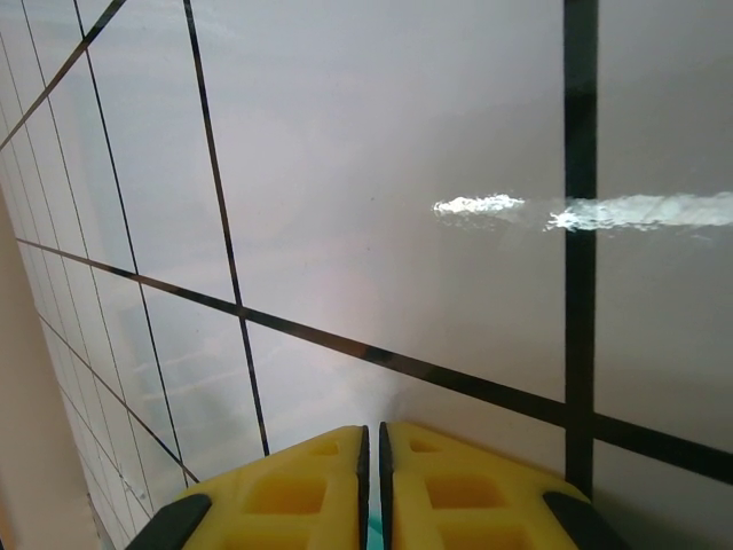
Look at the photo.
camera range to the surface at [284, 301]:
12 cm
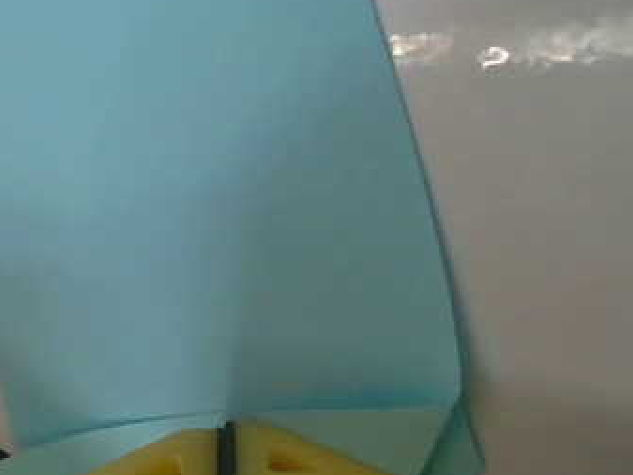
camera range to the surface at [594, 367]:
7 cm
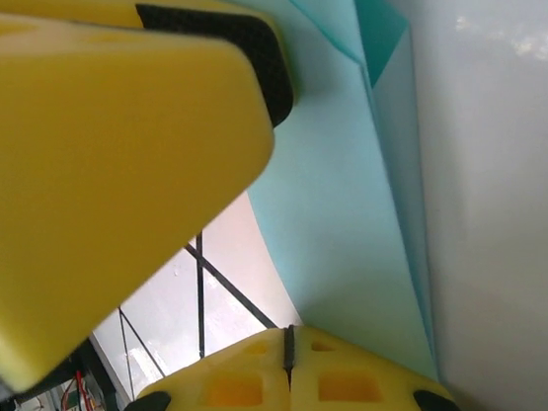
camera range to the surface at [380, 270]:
6 cm
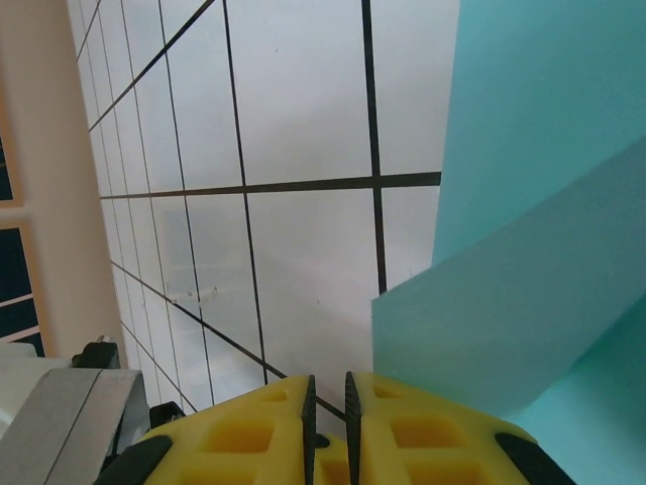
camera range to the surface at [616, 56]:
8 cm
